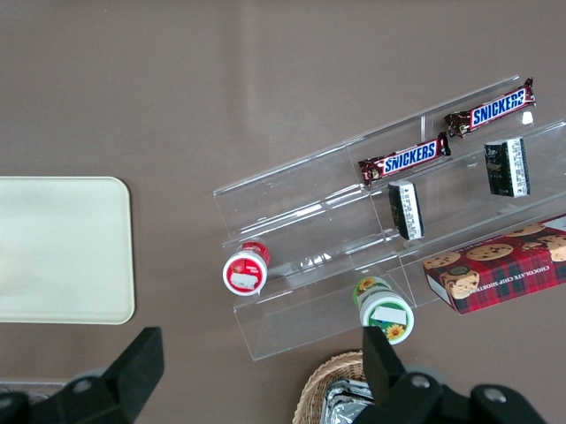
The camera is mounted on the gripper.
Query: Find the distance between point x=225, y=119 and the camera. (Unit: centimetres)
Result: 57.1 centimetres.
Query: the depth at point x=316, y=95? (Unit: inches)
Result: 22.1 inches.
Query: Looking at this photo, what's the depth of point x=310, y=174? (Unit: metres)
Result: 0.574 metres.
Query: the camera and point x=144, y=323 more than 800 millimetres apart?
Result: Nope.
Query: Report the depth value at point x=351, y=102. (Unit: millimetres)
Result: 561 millimetres.
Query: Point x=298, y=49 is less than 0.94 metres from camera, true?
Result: Yep.
